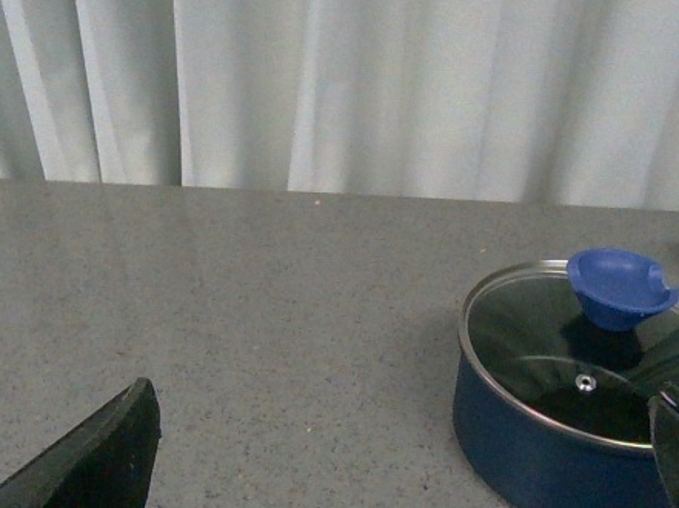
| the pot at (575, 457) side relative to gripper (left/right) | right |
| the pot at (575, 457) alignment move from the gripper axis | right by 10.9 centimeters; down by 16.5 centimeters |
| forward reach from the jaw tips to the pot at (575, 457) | 14.5 centimeters |
